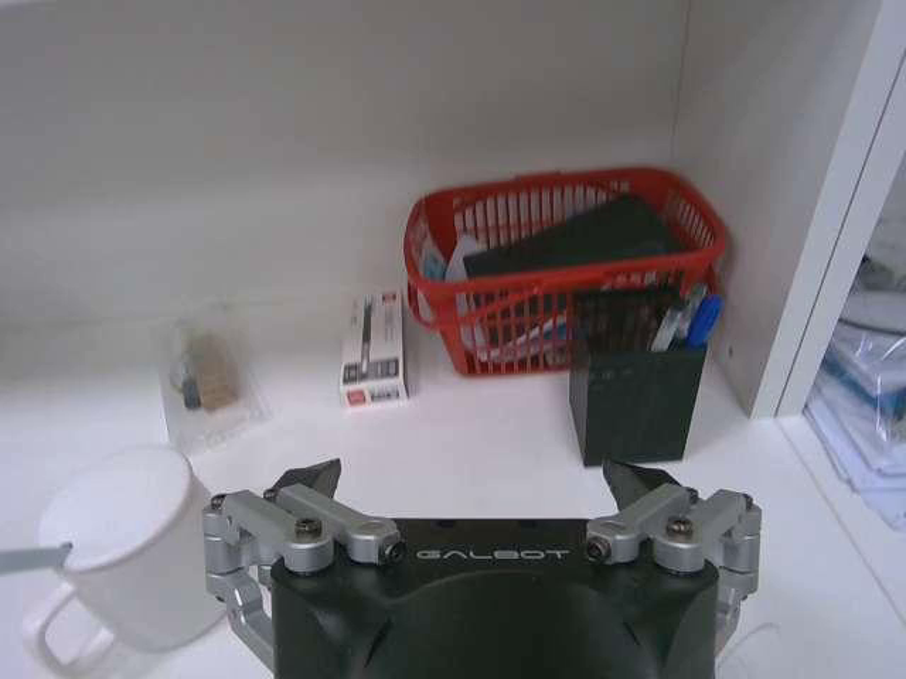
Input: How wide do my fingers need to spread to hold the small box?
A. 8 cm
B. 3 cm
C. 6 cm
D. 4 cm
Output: C
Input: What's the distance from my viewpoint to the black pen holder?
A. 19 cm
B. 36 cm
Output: B
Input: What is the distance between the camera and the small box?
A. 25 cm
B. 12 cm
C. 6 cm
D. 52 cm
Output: D
